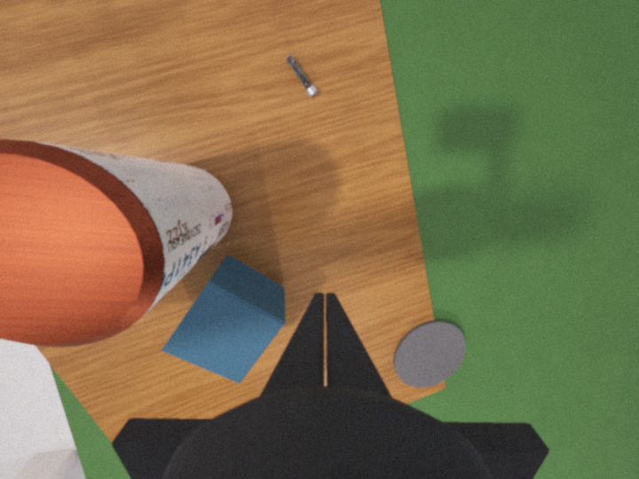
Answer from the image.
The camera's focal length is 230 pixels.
### Between the block at (230, 321) and the can at (96, 239), what's the distance? Measure in inches.
3.9

### Between the coaster at (429, 353) and the bolt at (302, 77), what's the distance? Measure in inches.
11.4

### Between the surface at (582, 457) and the surface at (248, 297), what's the distance? Measure in inches.
23.4

### Between the surface at (267, 271) and the surface at (578, 215), what's the distance? Measure in inches.
13.0

### Between the surface at (384, 260) and the surface at (446, 94), what's the distance? Measure in inches.
6.0

### Depth to the can at (96, 239), please. Measure in inches.
2.7

